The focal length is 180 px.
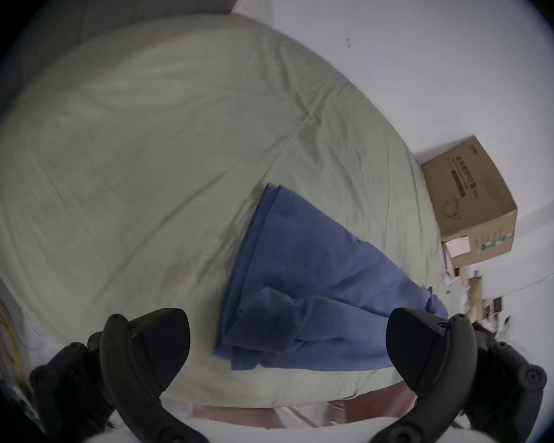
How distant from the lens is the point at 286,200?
0.199 metres

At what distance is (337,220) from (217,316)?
190 mm

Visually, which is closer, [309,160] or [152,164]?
[152,164]

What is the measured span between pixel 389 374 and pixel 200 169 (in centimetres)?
42.7

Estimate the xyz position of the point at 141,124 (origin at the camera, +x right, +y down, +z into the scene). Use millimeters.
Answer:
(-144, -102, 143)

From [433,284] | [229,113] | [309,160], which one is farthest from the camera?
[433,284]

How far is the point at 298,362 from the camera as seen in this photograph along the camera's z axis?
0.139 meters

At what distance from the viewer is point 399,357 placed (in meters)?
0.057

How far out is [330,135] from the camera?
323 mm

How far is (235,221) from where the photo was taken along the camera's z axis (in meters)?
0.164

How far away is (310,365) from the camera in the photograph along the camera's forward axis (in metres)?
0.144

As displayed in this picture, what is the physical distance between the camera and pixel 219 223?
0.156 meters

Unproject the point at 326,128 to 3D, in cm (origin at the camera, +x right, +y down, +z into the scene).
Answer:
(9.5, -18.4, 32.6)

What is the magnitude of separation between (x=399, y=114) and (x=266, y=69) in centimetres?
91.3

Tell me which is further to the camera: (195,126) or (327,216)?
(327,216)

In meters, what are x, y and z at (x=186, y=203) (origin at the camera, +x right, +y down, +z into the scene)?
(-0.077, -0.016, 0.146)

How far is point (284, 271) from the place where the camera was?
170 millimetres

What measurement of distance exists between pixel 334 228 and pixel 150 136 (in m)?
0.232

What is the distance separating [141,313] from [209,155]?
15.4cm

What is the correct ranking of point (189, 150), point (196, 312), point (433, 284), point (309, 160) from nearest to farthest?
1. point (196, 312)
2. point (189, 150)
3. point (309, 160)
4. point (433, 284)

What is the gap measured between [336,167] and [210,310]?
27.5 cm

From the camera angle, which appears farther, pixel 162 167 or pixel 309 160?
pixel 309 160

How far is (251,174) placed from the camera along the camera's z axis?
19.3 cm
